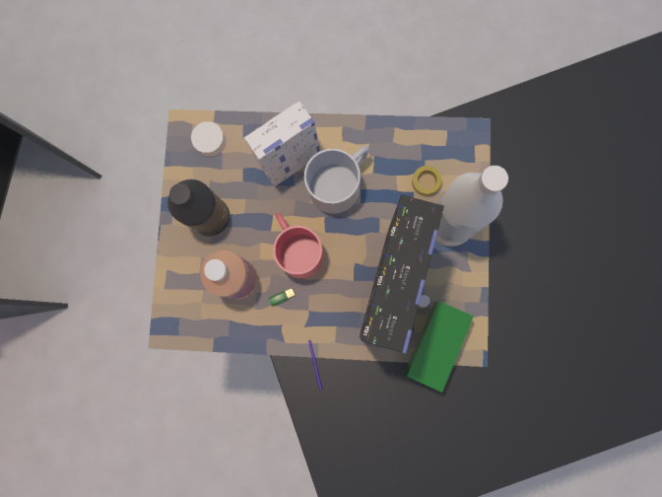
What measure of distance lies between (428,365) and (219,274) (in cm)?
34.6

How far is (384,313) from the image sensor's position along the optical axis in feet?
2.23

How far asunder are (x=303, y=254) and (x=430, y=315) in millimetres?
229

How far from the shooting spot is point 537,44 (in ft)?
5.64

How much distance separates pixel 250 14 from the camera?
1768 mm

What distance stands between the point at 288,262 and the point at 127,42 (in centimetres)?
118.6

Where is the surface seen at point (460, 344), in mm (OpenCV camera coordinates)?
(198, 147, 883)

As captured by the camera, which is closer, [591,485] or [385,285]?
[385,285]

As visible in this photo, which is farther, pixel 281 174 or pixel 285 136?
pixel 281 174

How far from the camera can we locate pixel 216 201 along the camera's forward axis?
883 mm

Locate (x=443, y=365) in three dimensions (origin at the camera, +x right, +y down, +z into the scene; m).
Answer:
(0.172, 0.178, 0.880)

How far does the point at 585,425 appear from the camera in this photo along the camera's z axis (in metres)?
0.91

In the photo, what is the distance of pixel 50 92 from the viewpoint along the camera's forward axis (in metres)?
1.76

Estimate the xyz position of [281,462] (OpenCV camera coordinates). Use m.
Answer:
(-0.138, 0.594, 1.590)

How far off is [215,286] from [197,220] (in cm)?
10.4

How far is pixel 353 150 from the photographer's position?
38.84 inches

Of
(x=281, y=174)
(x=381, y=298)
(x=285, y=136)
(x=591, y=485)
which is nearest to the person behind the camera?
(x=381, y=298)

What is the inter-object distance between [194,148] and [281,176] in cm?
17.1

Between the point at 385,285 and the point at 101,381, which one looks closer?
the point at 385,285

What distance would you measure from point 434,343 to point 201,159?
1.644 feet

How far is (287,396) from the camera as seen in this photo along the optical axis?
3.075 feet

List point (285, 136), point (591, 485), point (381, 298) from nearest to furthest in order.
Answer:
1. point (381, 298)
2. point (285, 136)
3. point (591, 485)

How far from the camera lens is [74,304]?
1670mm
